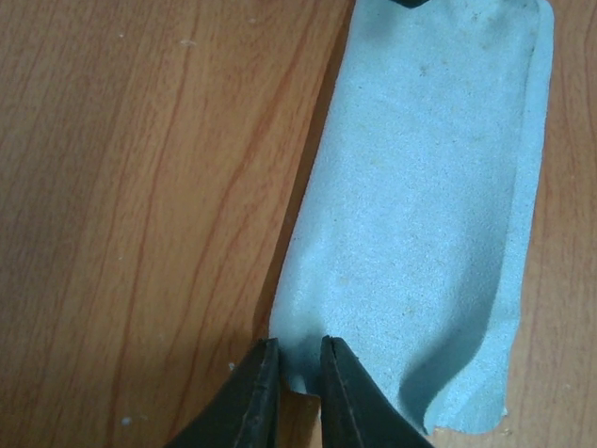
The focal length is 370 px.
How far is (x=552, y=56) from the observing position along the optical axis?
126 mm

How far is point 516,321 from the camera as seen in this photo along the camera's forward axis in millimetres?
107

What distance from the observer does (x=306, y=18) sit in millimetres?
118

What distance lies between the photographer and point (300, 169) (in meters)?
0.108

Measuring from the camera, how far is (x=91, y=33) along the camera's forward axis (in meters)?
0.108

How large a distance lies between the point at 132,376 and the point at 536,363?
113 millimetres

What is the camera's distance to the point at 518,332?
0.354 feet

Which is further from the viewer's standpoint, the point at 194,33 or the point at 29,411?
the point at 194,33

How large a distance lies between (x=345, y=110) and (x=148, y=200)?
6.2cm

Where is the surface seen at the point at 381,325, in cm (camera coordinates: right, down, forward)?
(2.3, 2.8, 10.1)

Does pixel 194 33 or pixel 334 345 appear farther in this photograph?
pixel 194 33

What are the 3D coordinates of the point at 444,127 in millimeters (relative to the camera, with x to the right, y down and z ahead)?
(46, -30, 115)

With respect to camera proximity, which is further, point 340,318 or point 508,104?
point 508,104

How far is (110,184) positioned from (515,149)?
122 mm

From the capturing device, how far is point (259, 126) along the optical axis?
10.9 cm

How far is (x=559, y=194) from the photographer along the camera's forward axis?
0.118 metres

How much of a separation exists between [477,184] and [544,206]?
2.5 centimetres
